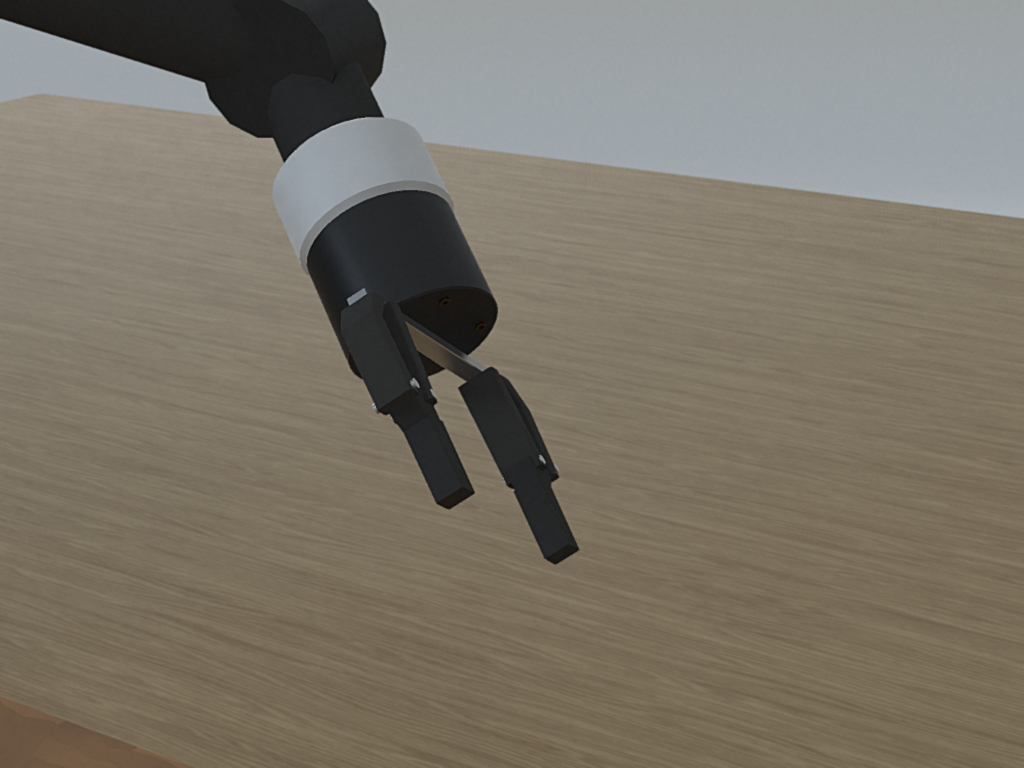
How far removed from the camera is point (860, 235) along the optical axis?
5.273 metres

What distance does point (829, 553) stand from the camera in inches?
134.50

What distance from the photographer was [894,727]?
2.857 m

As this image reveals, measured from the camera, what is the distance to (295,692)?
301.4 cm

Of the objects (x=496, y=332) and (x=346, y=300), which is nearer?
(x=346, y=300)

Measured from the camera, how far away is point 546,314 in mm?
4723

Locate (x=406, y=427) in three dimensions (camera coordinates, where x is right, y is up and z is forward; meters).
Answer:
(-0.042, -0.017, 0.873)

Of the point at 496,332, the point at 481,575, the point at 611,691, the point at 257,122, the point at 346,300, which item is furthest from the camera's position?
the point at 496,332

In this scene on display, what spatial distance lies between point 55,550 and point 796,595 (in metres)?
1.193

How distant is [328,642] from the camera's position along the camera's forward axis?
3.166m

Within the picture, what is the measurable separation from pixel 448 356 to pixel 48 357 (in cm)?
370.4

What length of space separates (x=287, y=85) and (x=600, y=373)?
3338mm

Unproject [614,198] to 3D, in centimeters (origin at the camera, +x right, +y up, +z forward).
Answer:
(26.8, 48.5, 572.1)

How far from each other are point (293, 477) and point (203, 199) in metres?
2.199

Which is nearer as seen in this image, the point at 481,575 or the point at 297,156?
the point at 297,156

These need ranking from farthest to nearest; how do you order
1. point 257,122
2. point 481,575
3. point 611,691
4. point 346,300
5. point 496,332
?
1. point 496,332
2. point 481,575
3. point 611,691
4. point 257,122
5. point 346,300

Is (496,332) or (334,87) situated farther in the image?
(496,332)

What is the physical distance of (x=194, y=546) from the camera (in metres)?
3.532

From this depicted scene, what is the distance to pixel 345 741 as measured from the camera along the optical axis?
113.04 inches

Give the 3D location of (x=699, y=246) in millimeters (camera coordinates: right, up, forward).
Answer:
(447, 328, 5226)

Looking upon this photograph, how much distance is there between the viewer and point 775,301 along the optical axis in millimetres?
4759

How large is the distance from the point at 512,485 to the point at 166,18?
0.260m

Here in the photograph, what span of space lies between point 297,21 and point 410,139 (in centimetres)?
7.6
